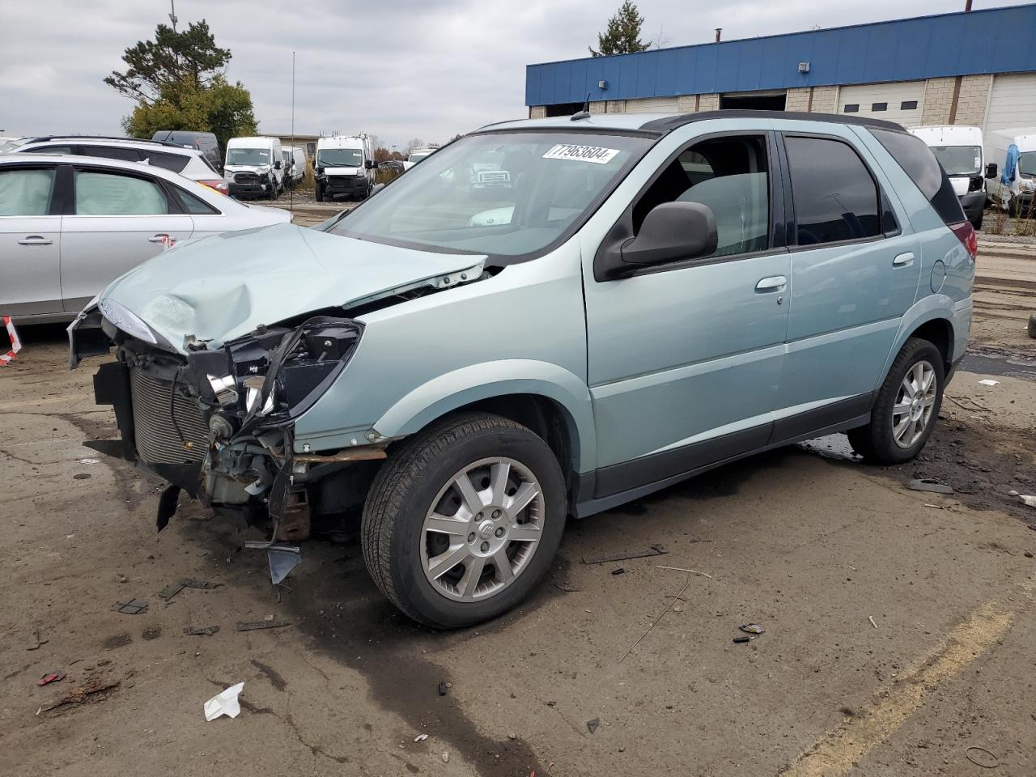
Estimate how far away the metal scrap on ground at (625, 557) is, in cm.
373.2
